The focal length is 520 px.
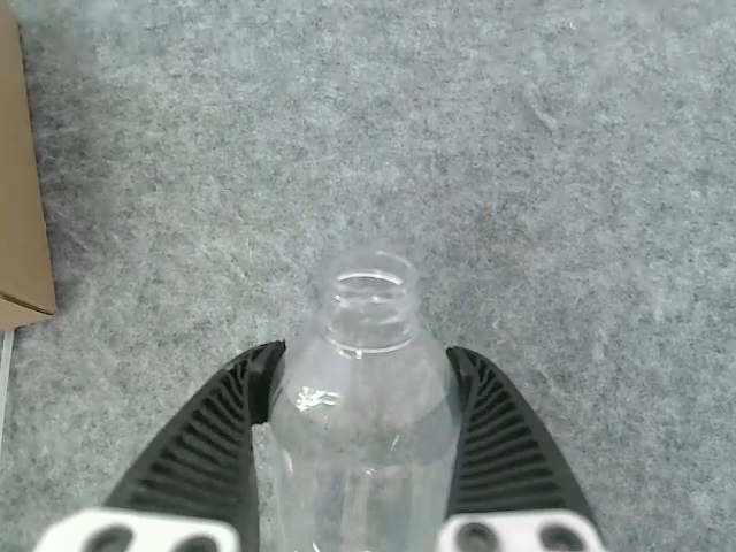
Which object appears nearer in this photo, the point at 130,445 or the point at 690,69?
the point at 130,445

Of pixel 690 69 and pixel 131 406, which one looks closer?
pixel 131 406

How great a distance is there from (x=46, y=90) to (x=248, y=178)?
0.112 metres

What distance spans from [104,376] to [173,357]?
2.7 centimetres

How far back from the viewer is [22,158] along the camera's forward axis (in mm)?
217

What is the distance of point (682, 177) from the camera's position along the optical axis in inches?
9.95

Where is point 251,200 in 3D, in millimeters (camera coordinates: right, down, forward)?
(-58, -35, 235)

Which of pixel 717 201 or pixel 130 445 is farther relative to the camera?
pixel 717 201

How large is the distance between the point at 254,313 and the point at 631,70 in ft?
0.755

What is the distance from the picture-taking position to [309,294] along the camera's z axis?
22.1 cm

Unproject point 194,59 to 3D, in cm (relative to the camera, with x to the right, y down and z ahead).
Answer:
(-9.2, -10.9, 26.1)

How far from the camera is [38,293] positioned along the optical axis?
201 millimetres

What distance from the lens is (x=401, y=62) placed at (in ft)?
0.875

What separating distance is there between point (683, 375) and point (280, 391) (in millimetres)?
176

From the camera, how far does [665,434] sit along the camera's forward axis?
209mm

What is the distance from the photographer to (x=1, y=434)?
0.640 feet

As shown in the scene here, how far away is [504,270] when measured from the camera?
0.230 metres
